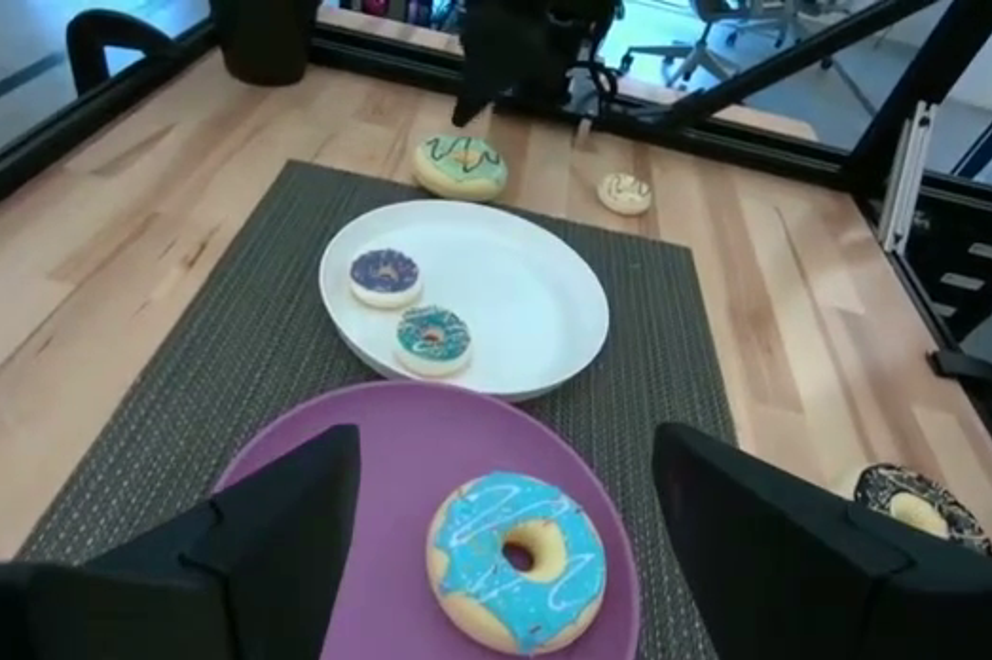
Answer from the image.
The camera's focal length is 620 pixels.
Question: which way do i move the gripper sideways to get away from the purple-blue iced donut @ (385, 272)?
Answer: Right.

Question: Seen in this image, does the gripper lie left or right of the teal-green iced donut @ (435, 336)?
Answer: Right.

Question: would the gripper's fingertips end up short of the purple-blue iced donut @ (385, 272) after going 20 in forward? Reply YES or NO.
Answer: NO.

